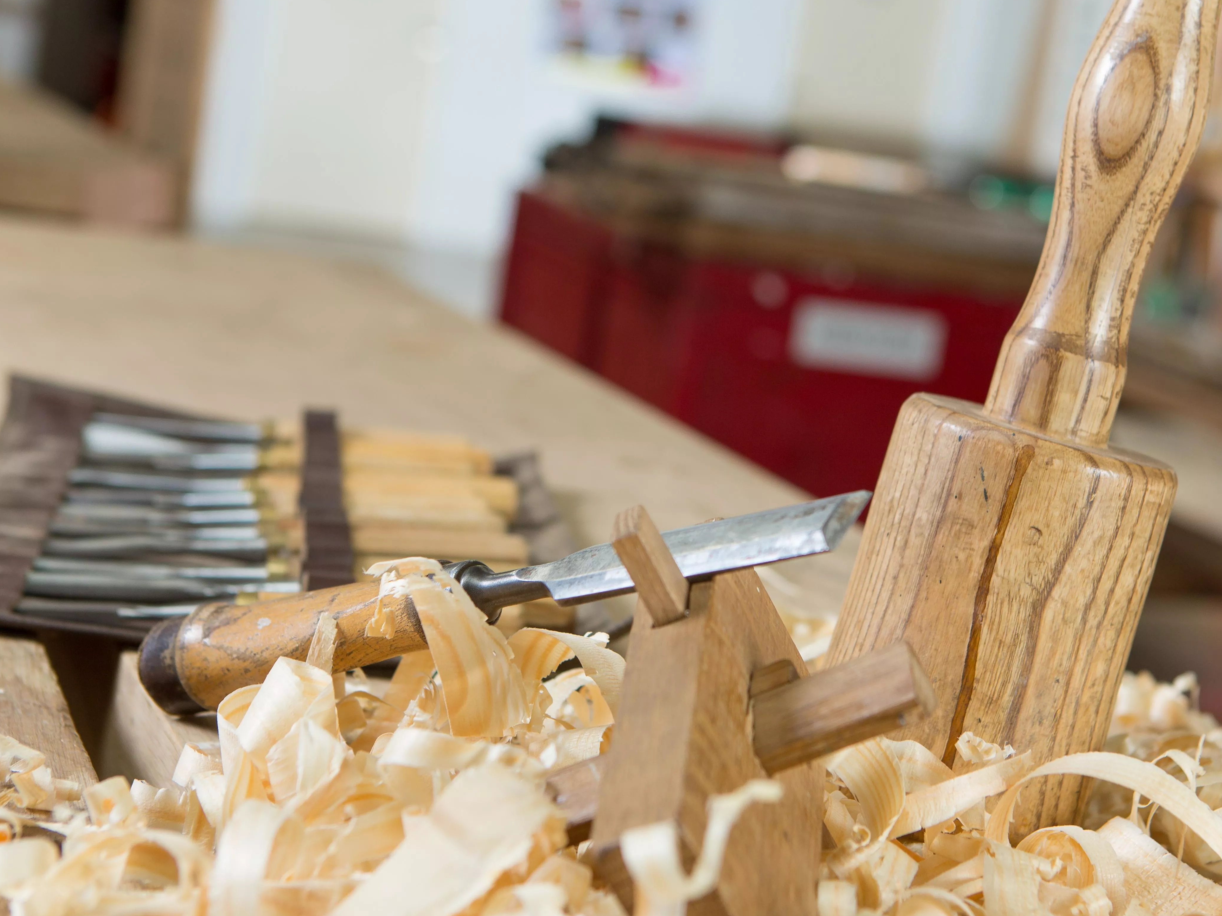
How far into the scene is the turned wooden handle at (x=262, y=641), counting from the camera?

93.3 cm

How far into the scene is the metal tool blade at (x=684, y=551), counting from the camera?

83.7 cm

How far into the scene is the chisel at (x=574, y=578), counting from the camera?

87.3 cm

